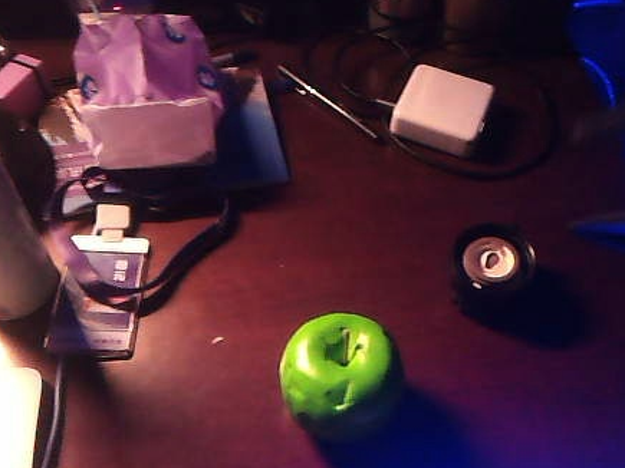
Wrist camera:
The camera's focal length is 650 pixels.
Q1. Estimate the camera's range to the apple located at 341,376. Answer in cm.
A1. 39.1 cm

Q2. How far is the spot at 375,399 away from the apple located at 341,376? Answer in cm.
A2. 2.6 cm

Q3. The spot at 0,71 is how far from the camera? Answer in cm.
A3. 60.9 cm

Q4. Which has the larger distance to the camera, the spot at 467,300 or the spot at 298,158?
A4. the spot at 298,158

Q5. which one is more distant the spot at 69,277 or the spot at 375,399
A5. the spot at 69,277

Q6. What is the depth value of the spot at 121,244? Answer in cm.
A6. 53.1 cm

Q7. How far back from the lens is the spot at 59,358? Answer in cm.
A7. 47.2 cm

